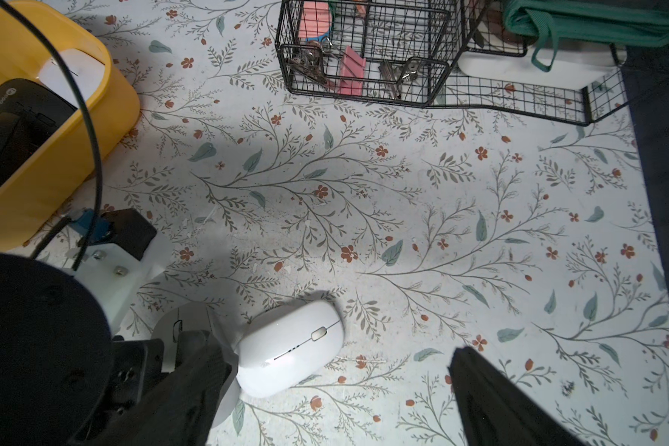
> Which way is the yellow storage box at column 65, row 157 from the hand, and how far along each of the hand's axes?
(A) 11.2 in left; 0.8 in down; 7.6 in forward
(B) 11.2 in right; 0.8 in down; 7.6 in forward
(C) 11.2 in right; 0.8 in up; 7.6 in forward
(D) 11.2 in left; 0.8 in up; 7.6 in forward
D
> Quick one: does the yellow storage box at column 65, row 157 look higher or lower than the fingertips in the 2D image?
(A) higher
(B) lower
A
